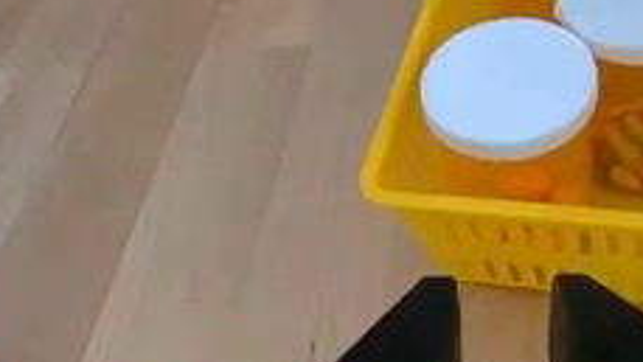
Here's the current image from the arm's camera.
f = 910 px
**Question:** How wide is the white cap at <509, 79>, for grasping purposes? I need it in cm. Use a full sentence.
**Answer:** The white cap at <509, 79> is approximately 4.3 cm in width.

**Question:** What distance separates the white cap at <509, 79> from the camera? I need it in cm. Use a full sentence.
**Answer:** The white cap at <509, 79> lies at roughly 22.9 cm from the camera.

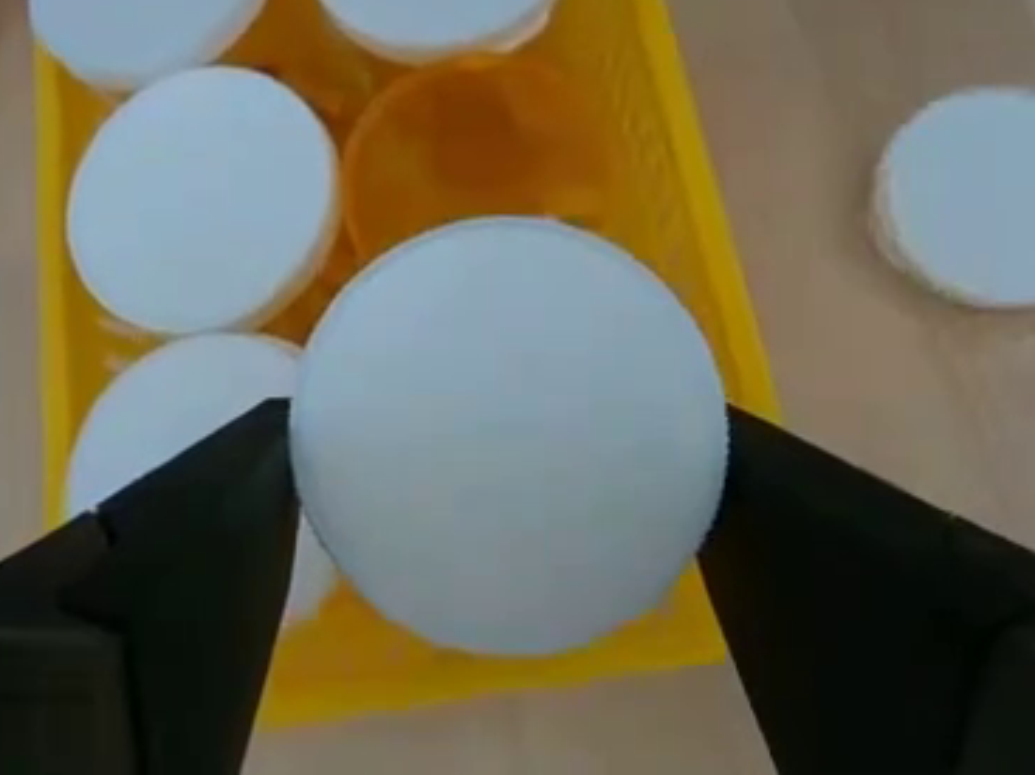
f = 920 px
**Question:** What distance separates the basket at <348, 666> from the camera? I need it in cm. Use a full sentence.
**Answer:** The basket at <348, 666> lies at roughly 13.0 cm from the camera.

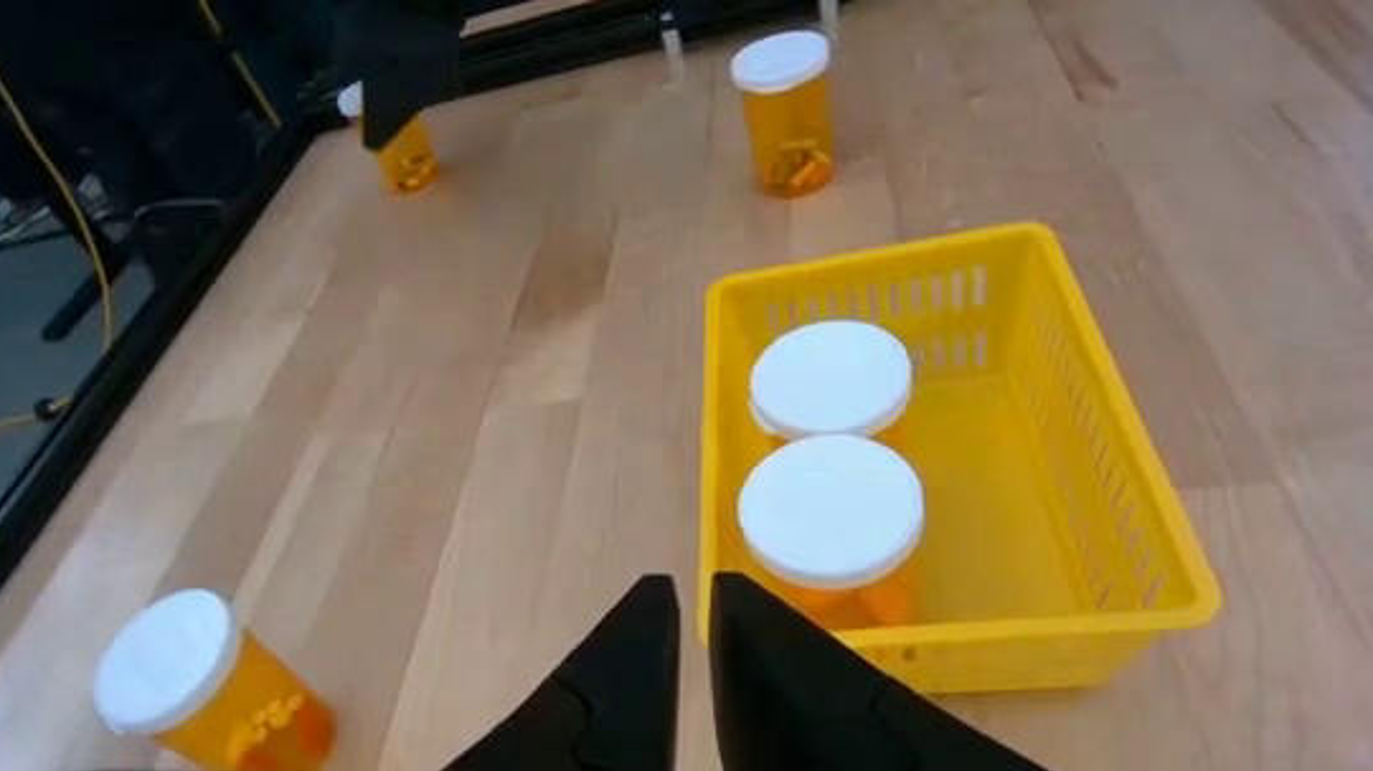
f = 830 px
**Question:** What distance separates the white cap at <831, 498> from the camera? I need it in cm. Use a full sentence.
**Answer:** The white cap at <831, 498> lies at roughly 20.5 cm from the camera.

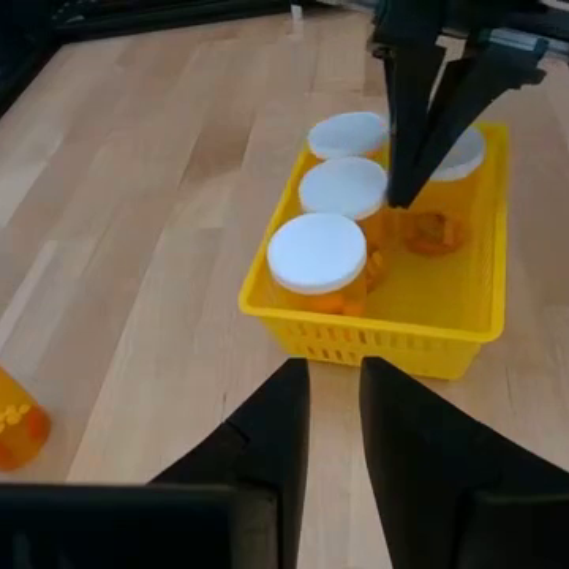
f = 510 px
**Question:** What distance separates the basket at <397, 331> from the camera? I need it in cm. Use a full sentence.
**Answer:** The basket at <397, 331> lies at roughly 21.0 cm from the camera.

